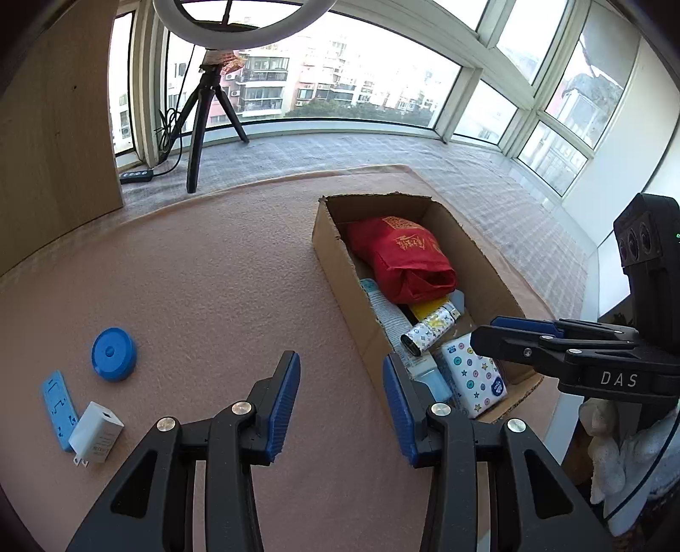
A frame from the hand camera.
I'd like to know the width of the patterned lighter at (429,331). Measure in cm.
About 2.3 centimetres
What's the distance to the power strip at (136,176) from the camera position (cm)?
About 30.3 centimetres
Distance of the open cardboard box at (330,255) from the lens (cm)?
About 25.5 centimetres
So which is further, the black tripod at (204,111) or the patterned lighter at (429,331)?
The black tripod
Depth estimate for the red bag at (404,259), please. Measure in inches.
About 9.5 inches
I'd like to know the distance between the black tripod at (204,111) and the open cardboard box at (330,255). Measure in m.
About 0.291 metres
